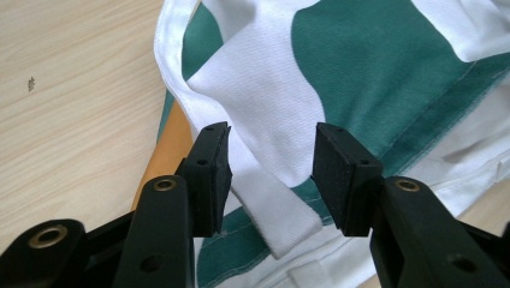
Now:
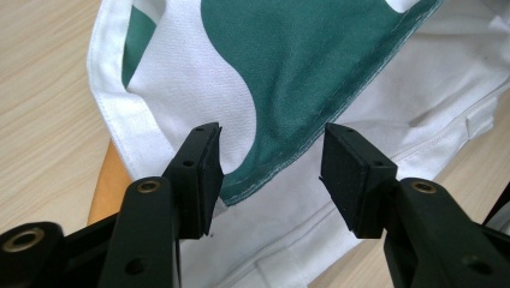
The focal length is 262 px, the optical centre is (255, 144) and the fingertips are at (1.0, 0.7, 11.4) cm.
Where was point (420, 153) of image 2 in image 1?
[453, 187]
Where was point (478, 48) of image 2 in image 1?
out of view
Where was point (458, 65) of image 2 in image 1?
[495, 112]
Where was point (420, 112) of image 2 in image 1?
[454, 149]
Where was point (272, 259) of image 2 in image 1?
[304, 271]
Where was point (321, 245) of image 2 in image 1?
[351, 263]
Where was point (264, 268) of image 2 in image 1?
[296, 278]
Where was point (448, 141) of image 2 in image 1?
[480, 180]
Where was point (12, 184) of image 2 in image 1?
[48, 160]
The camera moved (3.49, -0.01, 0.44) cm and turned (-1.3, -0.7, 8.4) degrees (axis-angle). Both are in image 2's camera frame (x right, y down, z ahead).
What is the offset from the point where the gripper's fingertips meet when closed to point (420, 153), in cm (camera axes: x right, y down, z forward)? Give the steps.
Same point in image 1: (453, 187)
Lens distortion: small
Without the rotation = (453, 187) rotated by (1.3, 0.7, -8.4) degrees = (461, 152)
Parallax in x = 461 - 420 = 41 px
Pixels from centre = 461 - 255 = 206 px
Depth = (focal length · move right - pixels from centre · move ahead) / parallax = (262 · 3.49 - 206 · 0.44) / 41 = (914.38 - 90.64) / 41 = 823.74 / 41 = 20.1 cm
Right of the camera = (x - centre x) · depth / focal length = (420 - 255) · 20.1 / 262 = 12.7 cm
Down from the camera = (y - centre y) · depth / focal length = (153 - 144) · 20.1 / 262 = 0.7 cm
From the fingertips = (right, down, depth) - fingertips = (12.7, 0.7, 20.1) - (1.0, 0.7, 11.4) = (11.7, 0.0, 8.7) cm
Between the fingers? no
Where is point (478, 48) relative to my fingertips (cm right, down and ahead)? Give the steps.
Same point in image 1: out of view, so can't triangulate
Estimated depth ≈ 20.9 cm
Right of the camera ≈ 18.0 cm
Down from the camera ≈ -7.7 cm
From the fingertips = (right, down, depth) - fingertips = (18.0, -7.7, 20.9) - (1.0, 0.7, 11.4) = (17.0, -8.4, 9.5) cm
Between the fingers? no
